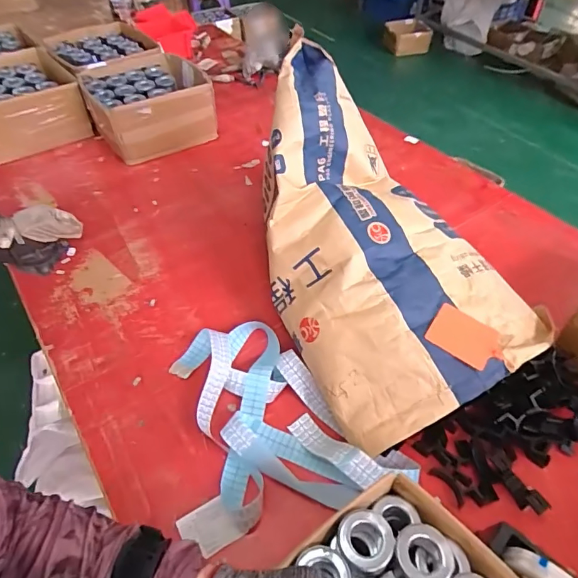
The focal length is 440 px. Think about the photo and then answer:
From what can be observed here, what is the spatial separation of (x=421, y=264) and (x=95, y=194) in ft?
2.95

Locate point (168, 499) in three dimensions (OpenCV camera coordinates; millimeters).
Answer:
(-192, 336, 704)

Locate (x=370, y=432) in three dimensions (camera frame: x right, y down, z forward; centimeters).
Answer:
(12.9, 22.8, 70.0)

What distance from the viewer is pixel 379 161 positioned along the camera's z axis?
1.00 meters

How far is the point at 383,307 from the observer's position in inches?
29.53

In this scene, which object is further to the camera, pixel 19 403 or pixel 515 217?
pixel 19 403

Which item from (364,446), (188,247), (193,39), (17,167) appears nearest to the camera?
(364,446)

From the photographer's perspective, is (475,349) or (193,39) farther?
(193,39)

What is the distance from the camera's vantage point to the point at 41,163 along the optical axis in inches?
52.20

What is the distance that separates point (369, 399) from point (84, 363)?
1.777 ft

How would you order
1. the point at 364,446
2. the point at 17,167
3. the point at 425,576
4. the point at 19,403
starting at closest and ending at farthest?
the point at 425,576
the point at 364,446
the point at 17,167
the point at 19,403

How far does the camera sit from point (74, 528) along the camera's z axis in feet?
1.24

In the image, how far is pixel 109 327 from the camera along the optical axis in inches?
36.31

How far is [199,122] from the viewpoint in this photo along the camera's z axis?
134.7 cm

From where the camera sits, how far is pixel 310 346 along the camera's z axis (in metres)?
0.78

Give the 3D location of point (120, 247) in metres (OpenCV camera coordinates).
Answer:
(-0.414, -0.102, 1.081)

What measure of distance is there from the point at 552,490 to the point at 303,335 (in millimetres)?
487

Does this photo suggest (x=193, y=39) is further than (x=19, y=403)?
Yes

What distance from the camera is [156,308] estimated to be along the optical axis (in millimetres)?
949

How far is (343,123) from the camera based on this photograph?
890 mm

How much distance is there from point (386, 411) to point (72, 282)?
73.5 centimetres

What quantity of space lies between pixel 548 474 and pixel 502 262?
0.50 meters

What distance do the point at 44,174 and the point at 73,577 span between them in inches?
48.32
